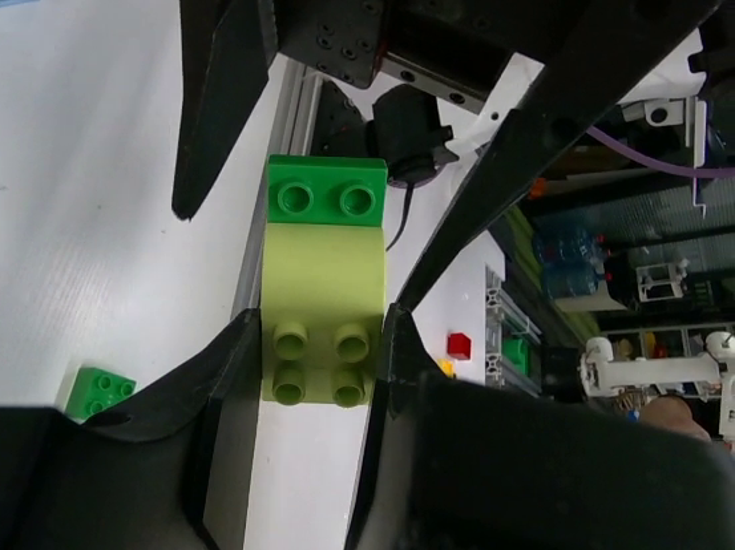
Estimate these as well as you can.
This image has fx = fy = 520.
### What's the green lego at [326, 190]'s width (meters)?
about 0.018m

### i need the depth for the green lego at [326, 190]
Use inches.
about 5.5in

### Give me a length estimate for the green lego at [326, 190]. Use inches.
about 1.2in

